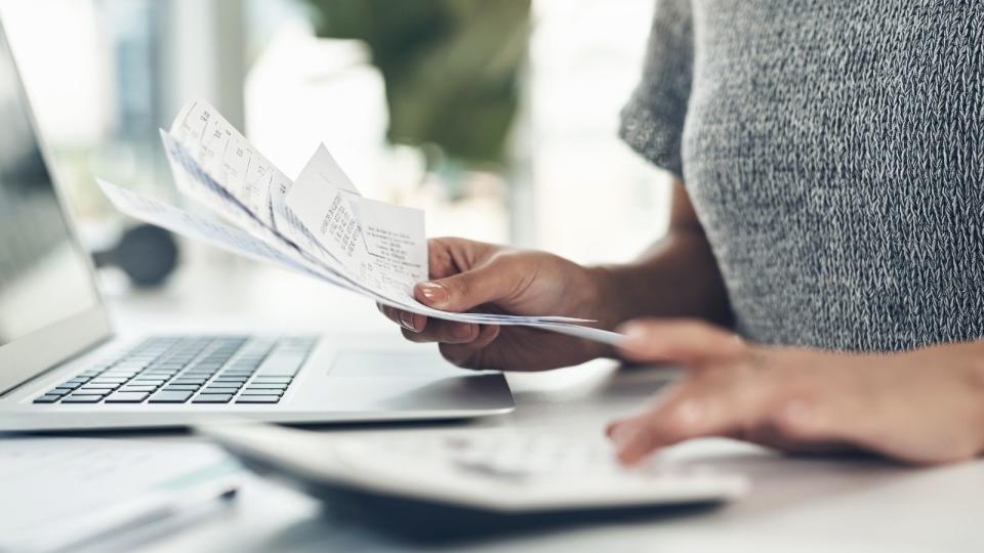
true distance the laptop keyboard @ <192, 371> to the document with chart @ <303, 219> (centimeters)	14.0
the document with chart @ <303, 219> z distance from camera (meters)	0.679
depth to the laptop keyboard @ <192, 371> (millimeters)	775
